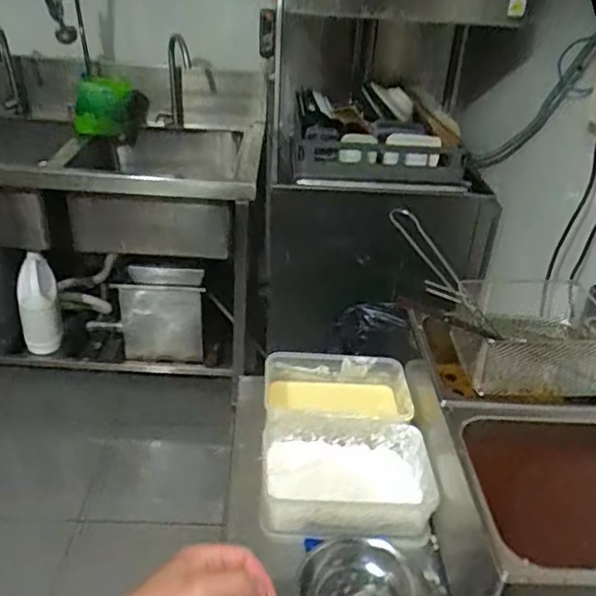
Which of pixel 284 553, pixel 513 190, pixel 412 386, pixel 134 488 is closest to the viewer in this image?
pixel 284 553

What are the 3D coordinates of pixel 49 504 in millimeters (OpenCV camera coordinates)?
(-697, 579, 1638)

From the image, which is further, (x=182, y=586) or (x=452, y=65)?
(x=452, y=65)

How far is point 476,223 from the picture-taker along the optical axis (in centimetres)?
175.7

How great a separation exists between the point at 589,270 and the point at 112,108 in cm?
180.8

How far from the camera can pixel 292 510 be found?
2.663ft

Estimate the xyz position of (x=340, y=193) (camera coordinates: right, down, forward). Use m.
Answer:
(0.130, -0.321, 1.787)

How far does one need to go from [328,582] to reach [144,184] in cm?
128.8

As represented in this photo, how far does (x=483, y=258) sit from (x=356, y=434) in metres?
1.09

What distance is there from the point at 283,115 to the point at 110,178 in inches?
36.99

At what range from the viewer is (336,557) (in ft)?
2.56

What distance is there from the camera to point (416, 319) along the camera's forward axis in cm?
103.7

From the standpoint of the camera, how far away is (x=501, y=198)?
186.9cm

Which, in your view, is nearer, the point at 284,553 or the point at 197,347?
the point at 284,553

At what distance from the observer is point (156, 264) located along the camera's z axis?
6.524ft

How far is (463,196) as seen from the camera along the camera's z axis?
5.572 ft

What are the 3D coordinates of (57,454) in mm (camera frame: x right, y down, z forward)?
(-727, 472, 1768)

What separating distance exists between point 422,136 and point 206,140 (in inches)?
42.88

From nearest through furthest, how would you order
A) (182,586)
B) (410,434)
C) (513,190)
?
(182,586) → (410,434) → (513,190)

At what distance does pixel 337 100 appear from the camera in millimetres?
2515

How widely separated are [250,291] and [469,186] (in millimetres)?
803

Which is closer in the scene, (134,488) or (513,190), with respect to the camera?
(134,488)

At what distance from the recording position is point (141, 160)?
2.44 m
